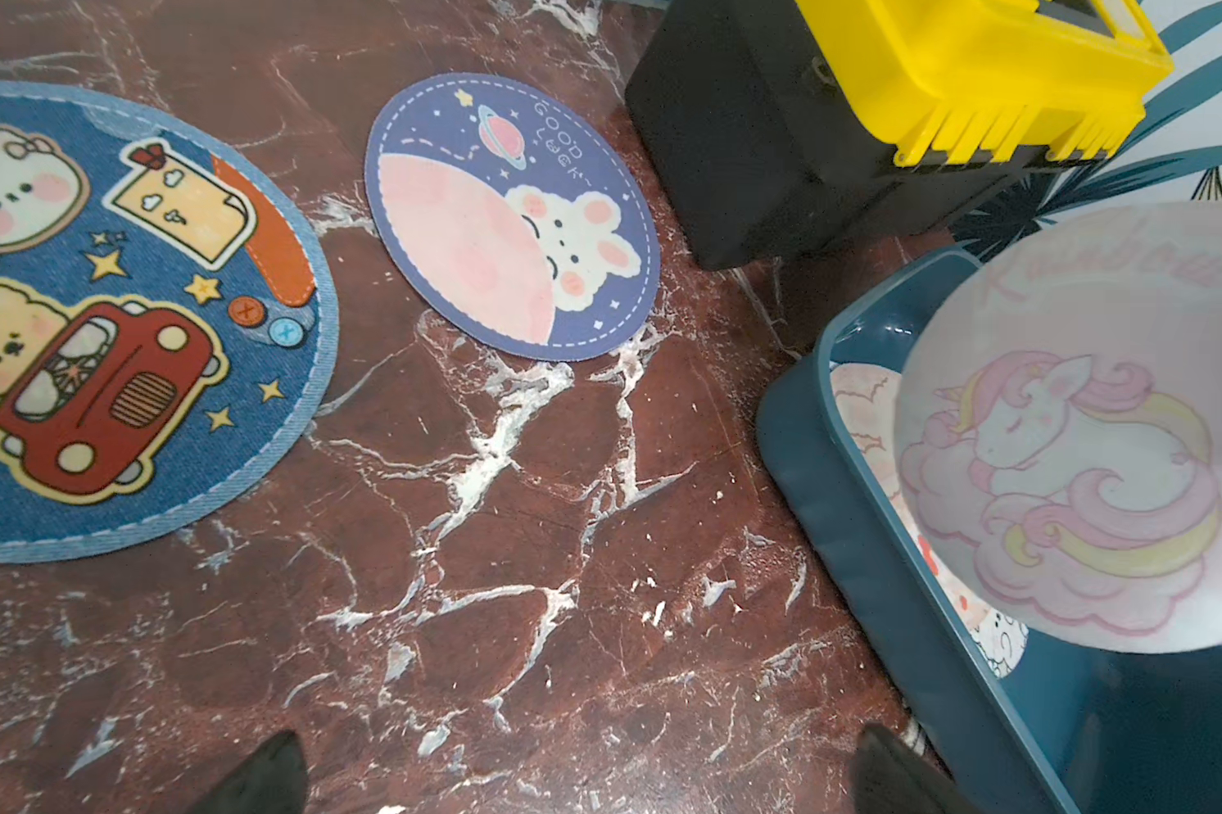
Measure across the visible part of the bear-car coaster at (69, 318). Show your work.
True size ≈ 18.2 cm
Opposite edges: (65, 87), (65, 558)
Apparent size = 558 - 87 = 471 px
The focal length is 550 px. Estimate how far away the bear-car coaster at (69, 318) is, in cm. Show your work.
Distance = focal length × true size / apparent size = 550 × 18.2 / 471 = 21.3 cm
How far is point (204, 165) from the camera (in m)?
0.24
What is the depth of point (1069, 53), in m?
0.28
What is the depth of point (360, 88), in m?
0.30
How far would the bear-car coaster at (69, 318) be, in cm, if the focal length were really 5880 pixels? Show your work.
Distance = focal length × true size / apparent size = 5880 × 18.2 / 471 = 227.2 cm
